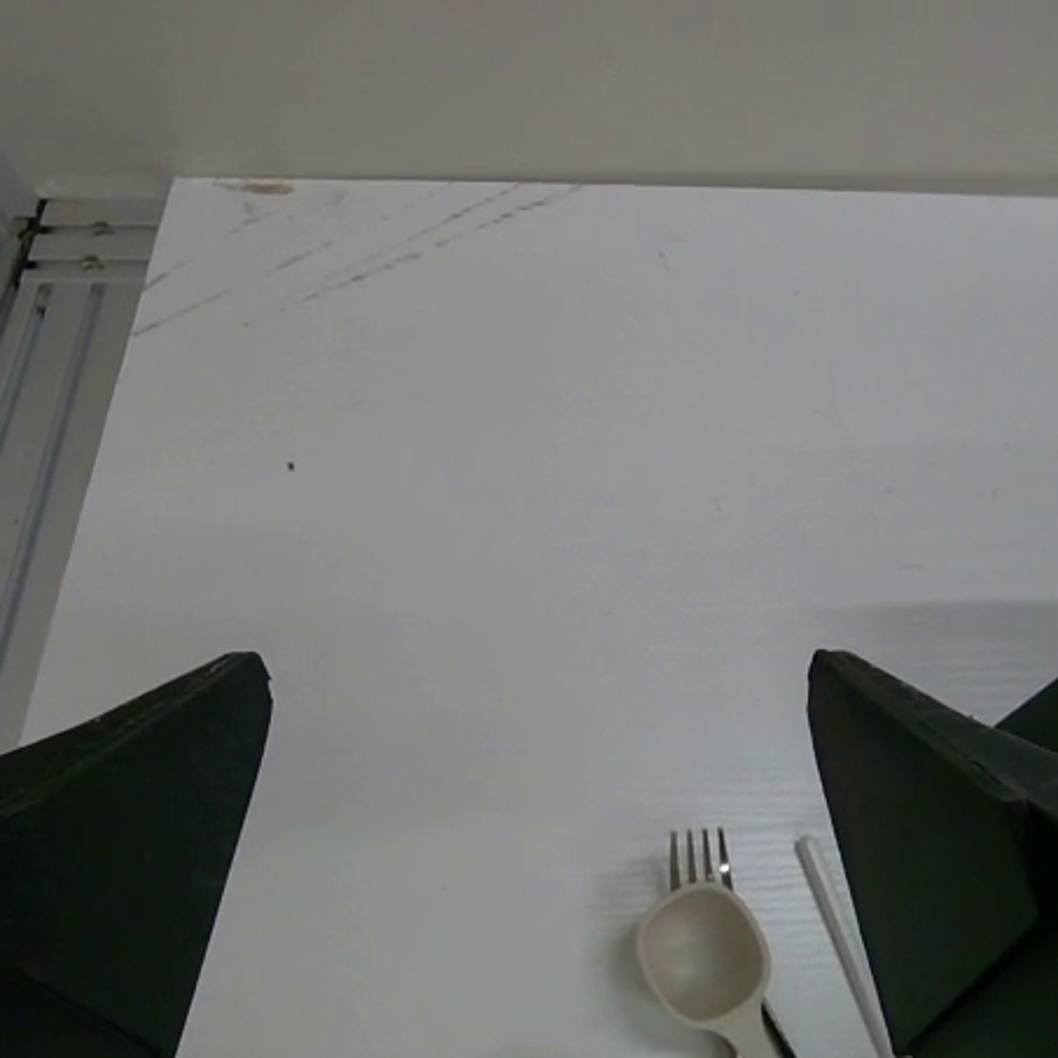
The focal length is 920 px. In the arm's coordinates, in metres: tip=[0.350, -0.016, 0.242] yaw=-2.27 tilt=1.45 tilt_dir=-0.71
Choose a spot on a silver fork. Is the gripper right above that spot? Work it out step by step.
Silver fork: pixel (697, 855)
Going straight down, the gripper lands at: (522, 941)
Offset right in the image ≈ 0.070 m
Offset up in the image ≈ 0.032 m
Image right, in the arm's axes = (cos(yaw), sin(yaw)) = (cos(-2.27), sin(-2.27)) = (-0.644, -0.765)
Image up, in the arm's axes = (-sin(yaw), cos(yaw)) = (0.765, -0.644)
Move = offset right × image right + offset up × image up = 0.070 × (-0.644, -0.765) + 0.032 × (0.765, -0.644) = (-0.021, -0.074) m
New position = tip + move = (0.350, -0.016) + (-0.021, -0.074) = (0.329, -0.090) m
Length of the move = √((-0.021)² + (-0.074)²) = 0.077 m
Lined up (within 0.02 m)? 0.077 ≥ 0.02, so no
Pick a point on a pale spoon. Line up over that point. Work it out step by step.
Pale spoon: pixel (701, 958)
Going straight down, the gripper lands at: (522, 941)
Offset right in the image ≈ 0.068 m
Offset up in the image ≈ -0.007 m
Image right, in the arm's axes = (cos(yaw), sin(yaw)) = (cos(-2.27), sin(-2.27)) = (-0.644, -0.765)
Image up, in the arm's axes = (-sin(yaw), cos(yaw)) = (0.765, -0.644)
Move = offset right × image right + offset up × image up = 0.068 × (-0.644, -0.765) + (-0.007) × (0.765, -0.644) = (-0.049, -0.048) m
New position = tip + move = (0.350, -0.016) + (-0.049, -0.048) = (0.301, -0.064) m
Length of the move = √((-0.049)² + (-0.048)²) = 0.069 m
Already lined up (within 0.02 m)? 0.069 ≥ 0.02, so no
